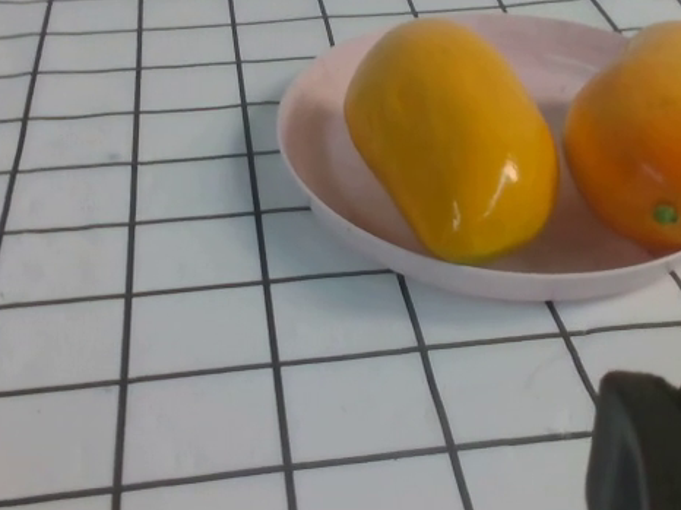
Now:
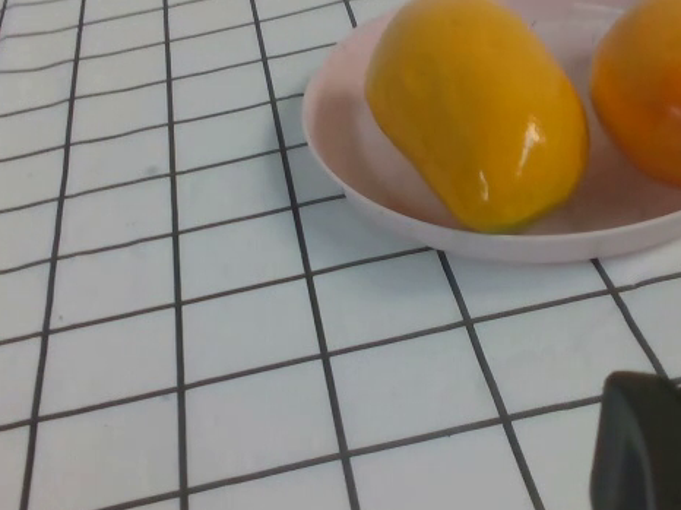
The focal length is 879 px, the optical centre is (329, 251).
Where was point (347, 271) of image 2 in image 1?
[305, 283]
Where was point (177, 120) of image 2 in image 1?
[144, 110]
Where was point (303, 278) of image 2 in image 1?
[260, 285]
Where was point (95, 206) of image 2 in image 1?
[49, 185]
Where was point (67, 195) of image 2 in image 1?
[21, 170]
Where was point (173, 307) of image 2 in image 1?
[122, 298]
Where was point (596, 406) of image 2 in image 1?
[540, 444]
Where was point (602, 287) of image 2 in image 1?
[555, 329]
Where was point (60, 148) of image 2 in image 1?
[18, 121]
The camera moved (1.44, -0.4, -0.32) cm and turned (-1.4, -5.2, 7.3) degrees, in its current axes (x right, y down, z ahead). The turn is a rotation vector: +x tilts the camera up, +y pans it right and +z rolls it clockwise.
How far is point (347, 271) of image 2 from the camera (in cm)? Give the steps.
In image 1: (305, 283)
Lens distortion: small
Without the rotation = (305, 283) rotated by (1.4, 5.2, -7.3) degrees = (388, 259)
Disparity in x = 388 - 347 = 41 px
Pixels from centre = 388 - 329 = 59 px
Depth = (focal length × move right - pixels from centre × move ahead) / disparity = (879 × 1.44 - 59 × (-0.32)) / 41 = (1265.76 - (-18.88)) / 41 = 1284.64 / 41 = 31.3 cm
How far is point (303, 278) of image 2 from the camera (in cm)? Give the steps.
In image 1: (260, 285)
Lens distortion: small
Without the rotation = (260, 285) rotated by (1.4, 5.2, -7.3) degrees = (343, 267)
Disparity in x = 343 - 303 = 40 px
Pixels from centre = 343 - 329 = 14 px
Depth = (focal length × move right - pixels from centre × move ahead) / disparity = (879 × 1.44 - 14 × (-0.32)) / 40 = (1265.76 - (-4.48)) / 40 = 1270.24 / 40 = 31.8 cm
